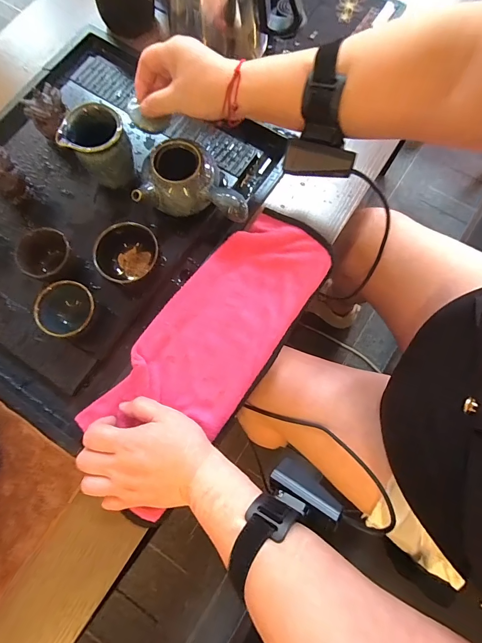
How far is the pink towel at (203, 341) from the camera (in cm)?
39.0
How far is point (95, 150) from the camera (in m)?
0.384
